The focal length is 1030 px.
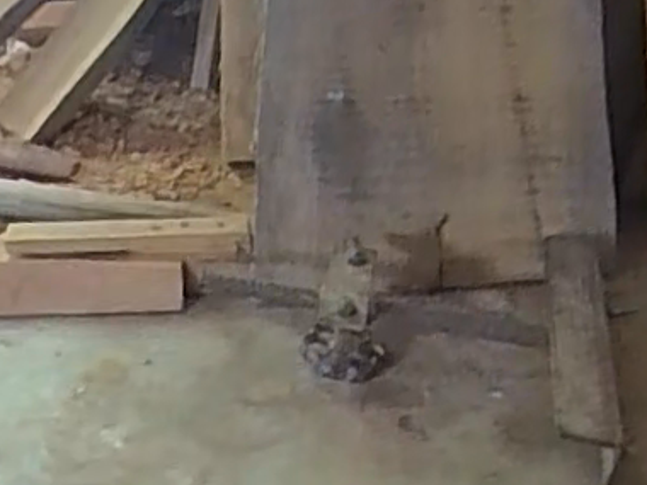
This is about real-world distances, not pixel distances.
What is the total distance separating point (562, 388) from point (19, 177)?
2.288 ft

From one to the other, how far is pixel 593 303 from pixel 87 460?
0.447 m

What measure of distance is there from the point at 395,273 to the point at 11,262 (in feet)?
1.221

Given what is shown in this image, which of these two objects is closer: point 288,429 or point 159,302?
point 288,429

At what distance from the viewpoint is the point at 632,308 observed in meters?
0.952

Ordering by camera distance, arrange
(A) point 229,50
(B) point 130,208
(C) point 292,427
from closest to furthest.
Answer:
(C) point 292,427, (B) point 130,208, (A) point 229,50

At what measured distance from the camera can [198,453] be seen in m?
0.819

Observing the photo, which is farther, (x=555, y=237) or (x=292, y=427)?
(x=555, y=237)

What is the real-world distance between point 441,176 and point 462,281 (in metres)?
0.102

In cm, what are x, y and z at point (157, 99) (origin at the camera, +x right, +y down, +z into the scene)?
(-22.1, -19.0, 136.8)

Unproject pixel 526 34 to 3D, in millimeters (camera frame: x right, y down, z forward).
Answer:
(187, -191, 969)

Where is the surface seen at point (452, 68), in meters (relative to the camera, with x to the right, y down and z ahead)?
(0.118, -0.160, 0.967)

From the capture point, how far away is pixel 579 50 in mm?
984

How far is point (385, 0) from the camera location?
0.948 m

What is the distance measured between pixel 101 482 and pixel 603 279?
1.582ft

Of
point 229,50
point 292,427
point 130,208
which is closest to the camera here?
point 292,427

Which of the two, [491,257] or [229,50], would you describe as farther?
[229,50]

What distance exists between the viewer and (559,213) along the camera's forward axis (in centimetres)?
99.1

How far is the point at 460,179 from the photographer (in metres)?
0.983

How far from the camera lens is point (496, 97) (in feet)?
3.201

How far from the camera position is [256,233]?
3.212ft

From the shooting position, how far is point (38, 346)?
95.7cm

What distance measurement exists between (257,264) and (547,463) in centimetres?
32.8
